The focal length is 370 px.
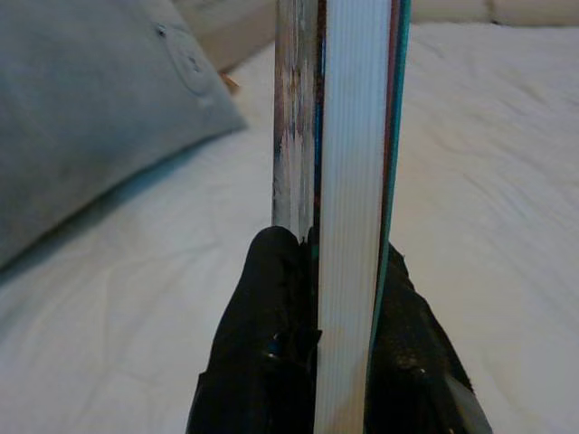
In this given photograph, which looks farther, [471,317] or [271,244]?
[471,317]

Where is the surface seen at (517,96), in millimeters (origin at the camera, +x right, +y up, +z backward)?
(368, 189, -590)

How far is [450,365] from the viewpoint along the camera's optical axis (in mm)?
57

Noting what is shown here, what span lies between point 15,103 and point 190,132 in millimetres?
177

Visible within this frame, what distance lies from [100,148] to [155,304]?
147 millimetres

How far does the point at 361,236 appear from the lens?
0.200ft

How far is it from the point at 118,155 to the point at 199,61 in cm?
14.9

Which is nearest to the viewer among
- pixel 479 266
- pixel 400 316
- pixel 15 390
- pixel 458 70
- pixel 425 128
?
pixel 400 316

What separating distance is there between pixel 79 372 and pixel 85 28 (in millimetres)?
272

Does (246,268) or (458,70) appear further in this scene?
(458,70)

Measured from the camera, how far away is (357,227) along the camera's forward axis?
61 mm

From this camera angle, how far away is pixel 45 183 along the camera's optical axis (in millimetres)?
293

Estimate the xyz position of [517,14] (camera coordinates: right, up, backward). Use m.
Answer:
(0.558, 0.487, -0.894)

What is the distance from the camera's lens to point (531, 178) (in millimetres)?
422

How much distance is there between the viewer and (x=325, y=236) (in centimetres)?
6.1

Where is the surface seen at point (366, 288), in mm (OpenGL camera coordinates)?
(13, -13, -61)

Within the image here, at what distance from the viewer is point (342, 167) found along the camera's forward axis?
60 millimetres

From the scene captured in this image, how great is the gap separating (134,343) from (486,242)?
1.030 feet

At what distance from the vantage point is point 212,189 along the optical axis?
0.399m

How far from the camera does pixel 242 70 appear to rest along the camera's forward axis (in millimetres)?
671

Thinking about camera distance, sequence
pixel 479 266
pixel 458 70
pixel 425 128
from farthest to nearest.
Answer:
pixel 458 70 → pixel 425 128 → pixel 479 266

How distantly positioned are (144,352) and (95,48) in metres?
0.252

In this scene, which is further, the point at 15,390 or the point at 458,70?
the point at 458,70
